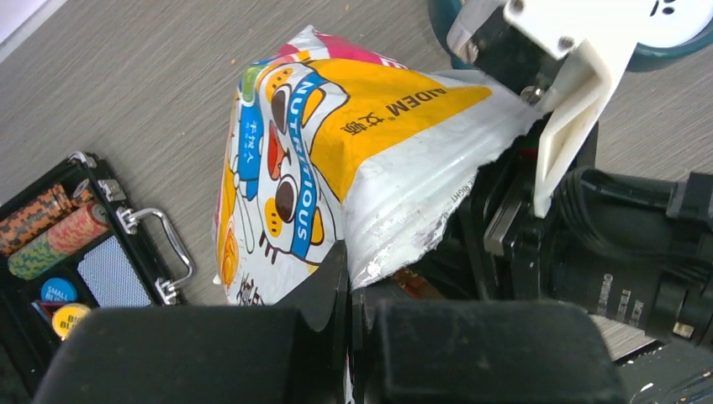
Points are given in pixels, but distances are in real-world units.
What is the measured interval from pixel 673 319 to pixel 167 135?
1.579 feet

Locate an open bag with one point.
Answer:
(336, 151)

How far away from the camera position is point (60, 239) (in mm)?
422

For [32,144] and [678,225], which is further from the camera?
[32,144]

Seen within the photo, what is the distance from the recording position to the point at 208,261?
44.3 cm

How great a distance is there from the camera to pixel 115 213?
420 millimetres

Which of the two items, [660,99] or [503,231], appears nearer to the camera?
[503,231]

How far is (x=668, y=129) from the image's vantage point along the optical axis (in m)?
0.353

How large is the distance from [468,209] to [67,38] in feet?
1.833

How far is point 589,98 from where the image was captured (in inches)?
4.31

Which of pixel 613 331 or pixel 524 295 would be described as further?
pixel 613 331

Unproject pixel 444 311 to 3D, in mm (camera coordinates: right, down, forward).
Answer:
(8, 10, 34)

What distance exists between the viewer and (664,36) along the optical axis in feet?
1.077

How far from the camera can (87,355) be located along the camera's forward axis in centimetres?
3.1

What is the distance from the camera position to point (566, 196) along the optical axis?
13.8 centimetres

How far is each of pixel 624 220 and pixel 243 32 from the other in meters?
0.419

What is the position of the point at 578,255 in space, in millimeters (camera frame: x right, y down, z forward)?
(85, 20, 139)

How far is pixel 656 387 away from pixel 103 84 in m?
0.714
